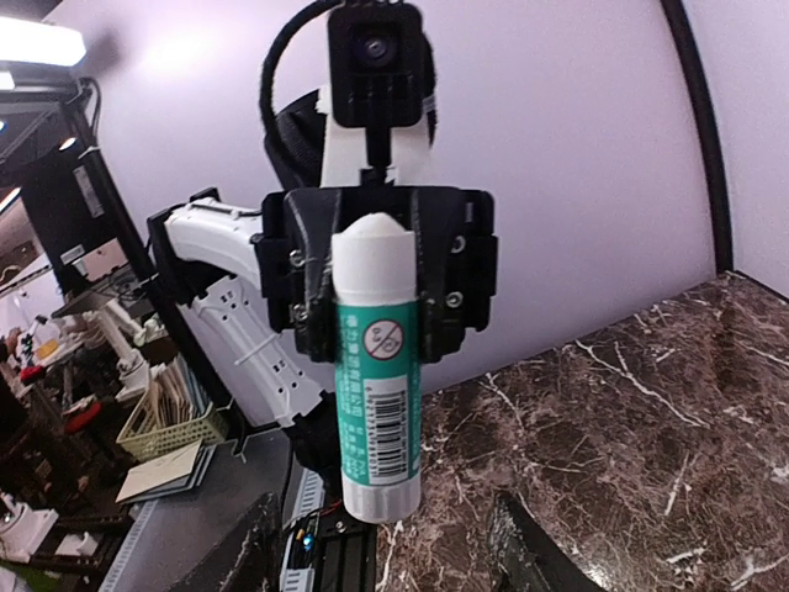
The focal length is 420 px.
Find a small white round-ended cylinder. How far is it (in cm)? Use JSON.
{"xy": [374, 255], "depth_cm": 9.5}
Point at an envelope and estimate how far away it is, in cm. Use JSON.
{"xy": [174, 465], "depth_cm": 72.5}
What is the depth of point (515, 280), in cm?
66.7
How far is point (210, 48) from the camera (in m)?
0.534
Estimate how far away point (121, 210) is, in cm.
62.2
